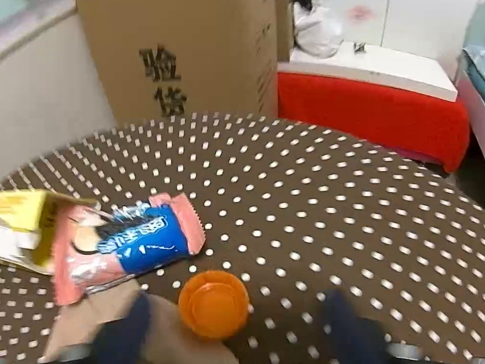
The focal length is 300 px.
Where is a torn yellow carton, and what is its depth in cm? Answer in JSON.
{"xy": [6, 227], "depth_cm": 12.1}
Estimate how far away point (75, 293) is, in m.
0.126
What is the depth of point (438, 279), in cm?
12.5
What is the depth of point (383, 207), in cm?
15.4
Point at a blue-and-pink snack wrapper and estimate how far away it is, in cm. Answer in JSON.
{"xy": [137, 247], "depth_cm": 13.4}
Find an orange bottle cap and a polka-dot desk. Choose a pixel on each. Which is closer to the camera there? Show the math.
Orange bottle cap: pixel (214, 305), depth ≈ 12.0 cm
Polka-dot desk: pixel (335, 218), depth ≈ 15.3 cm
Comparison: 12.0 < 15.3
Answer: orange bottle cap
